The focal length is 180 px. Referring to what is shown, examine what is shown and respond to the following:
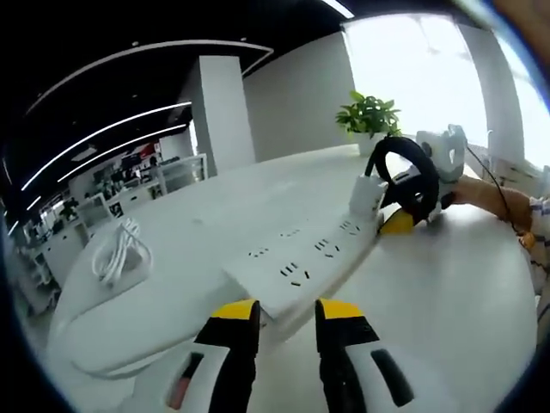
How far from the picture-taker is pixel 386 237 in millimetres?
201

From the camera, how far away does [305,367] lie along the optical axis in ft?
0.28

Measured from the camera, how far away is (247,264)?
0.16 meters

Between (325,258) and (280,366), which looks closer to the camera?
(280,366)

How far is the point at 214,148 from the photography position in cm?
218.3

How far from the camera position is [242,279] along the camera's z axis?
144 millimetres

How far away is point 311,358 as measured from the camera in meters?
0.09

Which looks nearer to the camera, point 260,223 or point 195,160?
point 260,223

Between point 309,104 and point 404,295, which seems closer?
point 404,295

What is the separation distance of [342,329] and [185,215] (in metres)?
0.38

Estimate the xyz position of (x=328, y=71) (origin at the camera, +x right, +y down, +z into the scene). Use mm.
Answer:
(585, -1747, 1670)

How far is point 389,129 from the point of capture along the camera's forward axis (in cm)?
70.5

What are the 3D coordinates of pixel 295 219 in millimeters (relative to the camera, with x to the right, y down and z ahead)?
(21, 10, 277)

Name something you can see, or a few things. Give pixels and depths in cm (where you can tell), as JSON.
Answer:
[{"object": "power strip", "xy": [301, 262], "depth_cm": 15.9}, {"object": "white charger", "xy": [368, 196], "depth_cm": 20.8}, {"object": "white desk", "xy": [447, 301]}]

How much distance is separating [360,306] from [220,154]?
2.48 metres

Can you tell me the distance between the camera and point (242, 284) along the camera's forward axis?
139 millimetres

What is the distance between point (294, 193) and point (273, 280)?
270mm

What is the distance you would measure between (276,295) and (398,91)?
2189 millimetres
